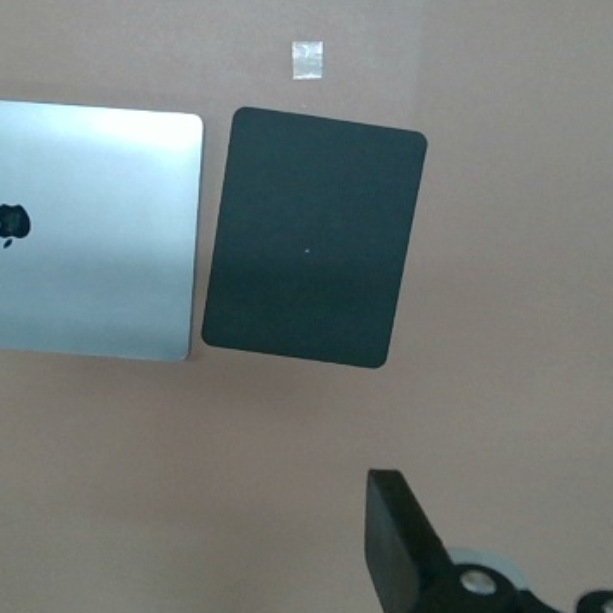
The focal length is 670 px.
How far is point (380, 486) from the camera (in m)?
0.14
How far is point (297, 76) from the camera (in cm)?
54.9
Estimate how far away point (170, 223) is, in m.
0.56
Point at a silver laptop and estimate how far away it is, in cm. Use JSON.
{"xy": [6, 223], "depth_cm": 55.7}
